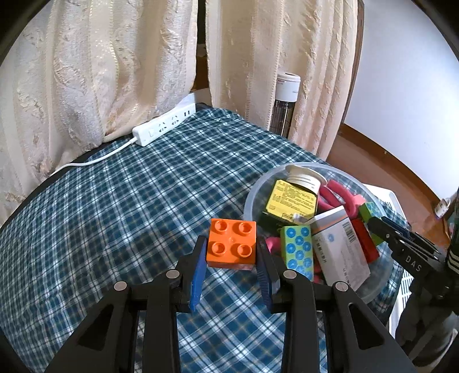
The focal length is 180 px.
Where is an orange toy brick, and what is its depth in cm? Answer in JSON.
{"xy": [231, 238], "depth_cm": 11.2}
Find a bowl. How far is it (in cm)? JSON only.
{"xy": [260, 192], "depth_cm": 22.7}
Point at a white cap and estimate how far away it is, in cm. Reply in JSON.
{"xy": [287, 86], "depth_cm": 49.0}
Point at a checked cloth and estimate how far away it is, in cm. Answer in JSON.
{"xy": [123, 217], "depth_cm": 22.8}
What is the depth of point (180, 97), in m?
0.361
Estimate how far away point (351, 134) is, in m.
1.945
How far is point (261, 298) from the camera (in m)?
0.163
